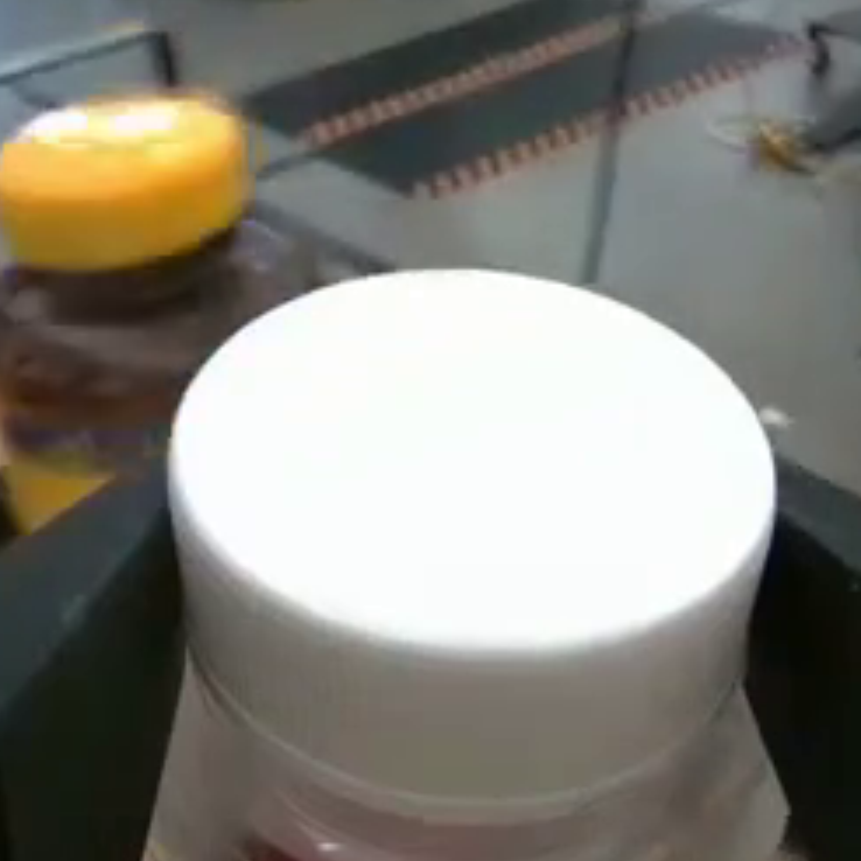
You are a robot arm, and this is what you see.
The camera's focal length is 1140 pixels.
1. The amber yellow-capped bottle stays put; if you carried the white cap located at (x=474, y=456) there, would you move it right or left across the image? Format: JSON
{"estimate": "left"}
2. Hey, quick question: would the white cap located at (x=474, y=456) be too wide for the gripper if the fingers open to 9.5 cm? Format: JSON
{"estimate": false}
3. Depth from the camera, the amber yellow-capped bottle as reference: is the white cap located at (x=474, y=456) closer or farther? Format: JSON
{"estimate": "closer"}
